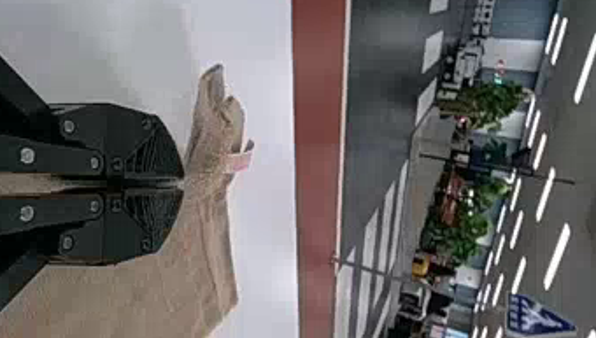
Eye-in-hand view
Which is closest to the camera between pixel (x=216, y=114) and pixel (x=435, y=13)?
pixel (x=216, y=114)

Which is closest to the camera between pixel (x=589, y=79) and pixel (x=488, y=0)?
pixel (x=589, y=79)

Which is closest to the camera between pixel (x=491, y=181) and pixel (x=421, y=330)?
pixel (x=421, y=330)

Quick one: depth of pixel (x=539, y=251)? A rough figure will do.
24ft

